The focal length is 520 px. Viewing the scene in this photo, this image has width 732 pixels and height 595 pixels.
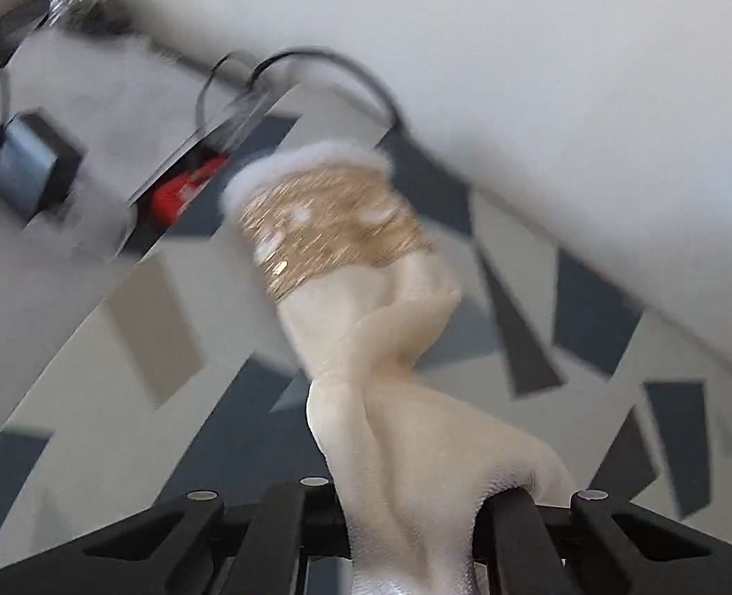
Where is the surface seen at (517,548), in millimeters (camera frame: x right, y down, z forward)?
(24, 39, 72)

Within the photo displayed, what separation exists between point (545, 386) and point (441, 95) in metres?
0.24

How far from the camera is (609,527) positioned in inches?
2.98

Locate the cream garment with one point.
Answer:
[395,366]

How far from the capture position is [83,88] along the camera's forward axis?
0.32 m

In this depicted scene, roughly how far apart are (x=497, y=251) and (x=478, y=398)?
0.14 metres

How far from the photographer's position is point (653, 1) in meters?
0.28

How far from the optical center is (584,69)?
344 millimetres

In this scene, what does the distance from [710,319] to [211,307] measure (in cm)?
46.7

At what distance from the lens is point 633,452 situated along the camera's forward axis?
345mm

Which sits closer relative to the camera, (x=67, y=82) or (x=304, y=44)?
(x=67, y=82)

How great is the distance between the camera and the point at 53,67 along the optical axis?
0.31 m

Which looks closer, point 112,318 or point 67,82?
point 112,318

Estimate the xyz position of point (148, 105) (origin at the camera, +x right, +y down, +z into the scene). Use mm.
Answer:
(-167, -149, 354)

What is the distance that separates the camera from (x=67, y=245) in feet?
0.89

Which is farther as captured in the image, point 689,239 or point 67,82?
point 689,239

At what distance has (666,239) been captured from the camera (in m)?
0.41

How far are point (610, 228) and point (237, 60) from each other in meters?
0.36
